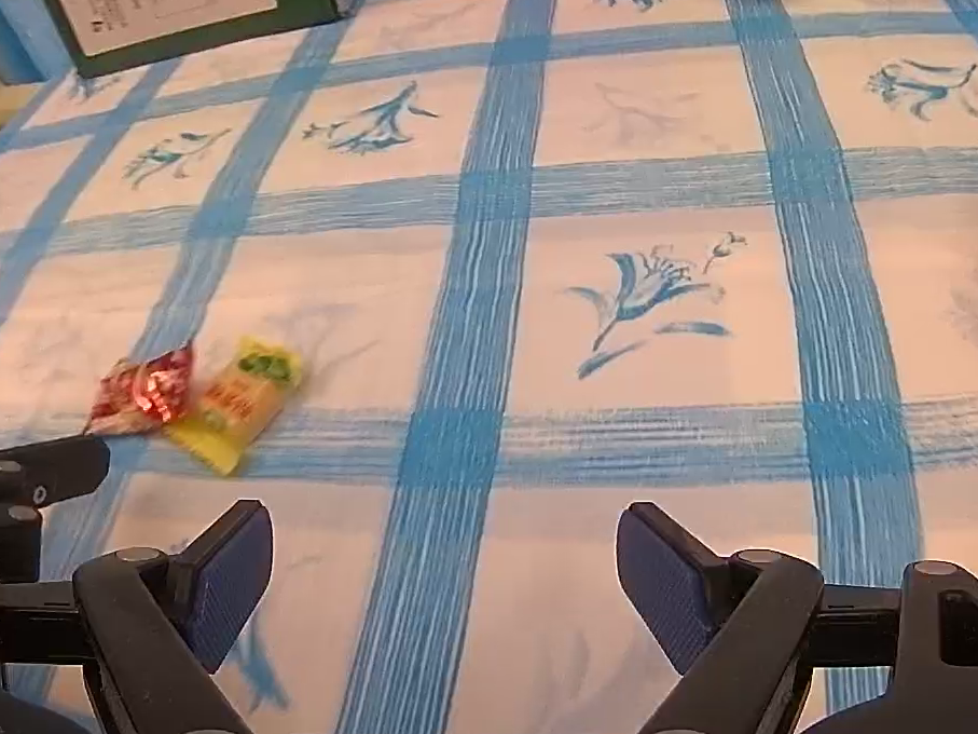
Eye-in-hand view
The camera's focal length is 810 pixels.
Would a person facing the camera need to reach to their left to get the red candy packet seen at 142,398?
No.
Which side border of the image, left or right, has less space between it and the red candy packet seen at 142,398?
Left.
